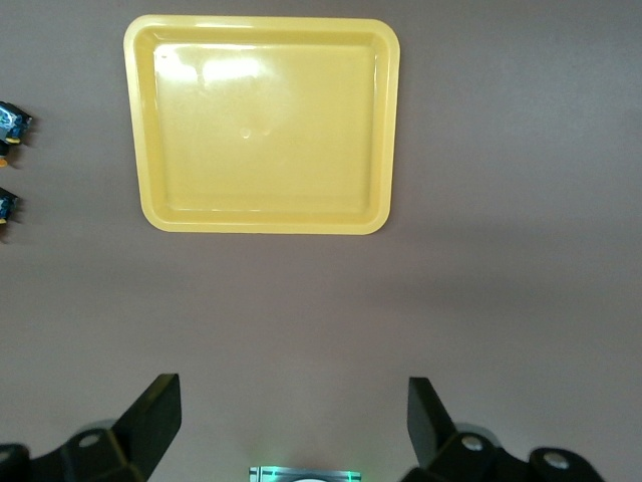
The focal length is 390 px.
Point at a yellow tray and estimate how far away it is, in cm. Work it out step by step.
Location: (264, 114)
Opposite edges: (132, 123), (394, 126)
Apparent size = √((394 − 132)² + (126 − 123)²) = 262 px
Real size ≈ 33.5 cm
Depth = focal length × real size ÷ apparent size = 390 × 33.5 ÷ 262 = 49.9 cm
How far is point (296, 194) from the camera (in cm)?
54.4
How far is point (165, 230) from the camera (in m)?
0.537
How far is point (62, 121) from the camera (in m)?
0.517
